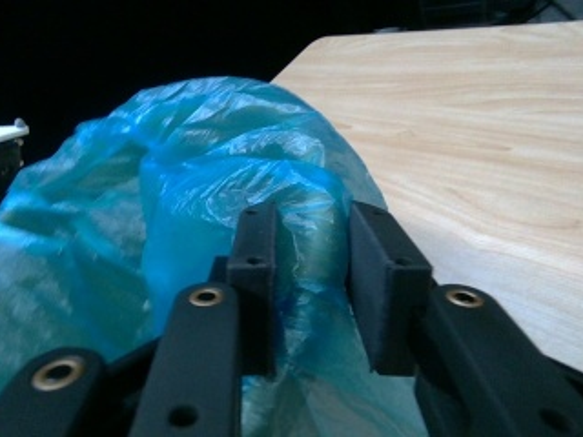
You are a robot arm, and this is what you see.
Query: what is distance of pixel (560, 161) to the camera
Result: about 32 cm
Query: Find which of pixel (542, 197) and pixel (279, 190) lies farther from the camera.
Result: pixel (542, 197)
Query: How much extra depth does pixel (447, 168) have over pixel (272, 370)?
Result: about 28 cm
Query: How far away does pixel (551, 111) sit from the point where this was shot?
Result: about 36 cm
